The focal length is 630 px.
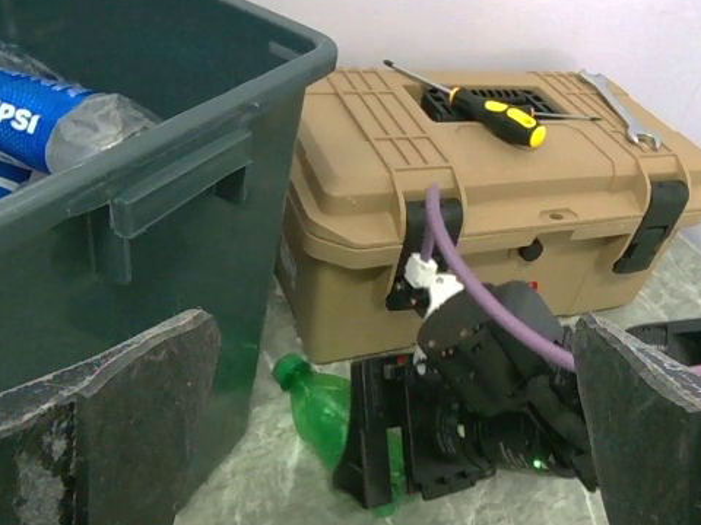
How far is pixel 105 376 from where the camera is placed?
104 millimetres

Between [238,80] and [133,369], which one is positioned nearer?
[133,369]

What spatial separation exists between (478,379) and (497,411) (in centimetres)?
2.7

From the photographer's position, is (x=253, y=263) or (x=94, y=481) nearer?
(x=94, y=481)

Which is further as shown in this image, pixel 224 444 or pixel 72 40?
pixel 224 444

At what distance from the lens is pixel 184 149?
261 millimetres

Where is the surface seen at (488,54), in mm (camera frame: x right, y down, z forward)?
(161, -241, 713)

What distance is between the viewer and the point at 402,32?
0.66 metres

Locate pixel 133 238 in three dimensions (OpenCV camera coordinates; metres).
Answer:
(-0.087, -0.010, 0.266)

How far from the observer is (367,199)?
1.590ft

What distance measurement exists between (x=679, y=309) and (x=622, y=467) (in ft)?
2.44

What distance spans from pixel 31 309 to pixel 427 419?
25.6 cm

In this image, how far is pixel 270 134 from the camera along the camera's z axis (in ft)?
1.05

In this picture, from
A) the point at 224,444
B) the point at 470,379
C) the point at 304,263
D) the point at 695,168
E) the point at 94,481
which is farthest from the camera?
the point at 695,168

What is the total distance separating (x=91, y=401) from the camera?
0.10 metres

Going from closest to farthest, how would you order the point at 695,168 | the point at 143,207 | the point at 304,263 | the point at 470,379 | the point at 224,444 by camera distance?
the point at 143,207 → the point at 470,379 → the point at 224,444 → the point at 304,263 → the point at 695,168

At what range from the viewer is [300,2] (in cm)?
59.9

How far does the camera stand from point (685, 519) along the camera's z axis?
0.08m

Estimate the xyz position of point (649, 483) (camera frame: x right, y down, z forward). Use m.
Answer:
(0.048, 0.036, 0.097)

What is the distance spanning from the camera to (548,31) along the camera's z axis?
0.72 meters

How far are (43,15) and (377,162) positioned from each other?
252 millimetres

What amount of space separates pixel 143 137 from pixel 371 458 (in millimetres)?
269

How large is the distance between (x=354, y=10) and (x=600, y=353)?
22.39 inches
